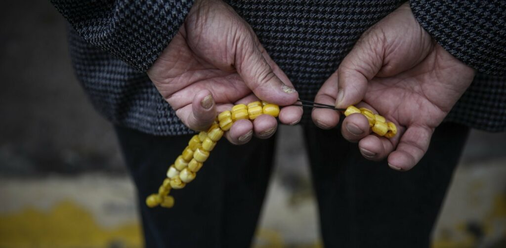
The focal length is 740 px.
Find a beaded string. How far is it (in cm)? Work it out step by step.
Location: (225, 124)
Endpoints: (146, 199), (384, 118)
Apparent size = sqrt((384 - 146)^2 + (199 - 118)^2) = 251 px
True size ≈ 19.5 cm
Depth = focal length * true size / apparent size = 740 * 19.5 / 251 = 57.5 cm
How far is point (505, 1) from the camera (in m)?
0.530
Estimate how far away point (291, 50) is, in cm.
57.4
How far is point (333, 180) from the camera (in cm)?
66.3
